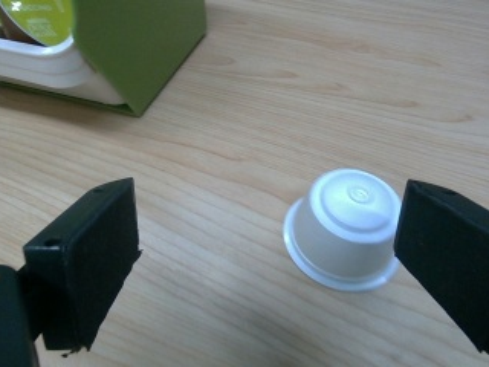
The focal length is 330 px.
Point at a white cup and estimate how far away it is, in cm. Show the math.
Position in the image: (340, 225)
Edges: (340, 289), (343, 170)
Size in the image = sqrt((343 - 340)^2 + (289 - 170)^2) = 119 px
Real size ≈ 5.1 cm
Depth = focal length * real size / size in the image = 330 * 5.1 / 119 = 14.1 cm
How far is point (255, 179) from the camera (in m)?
0.181
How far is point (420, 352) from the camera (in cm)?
12.6
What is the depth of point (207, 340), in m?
0.130
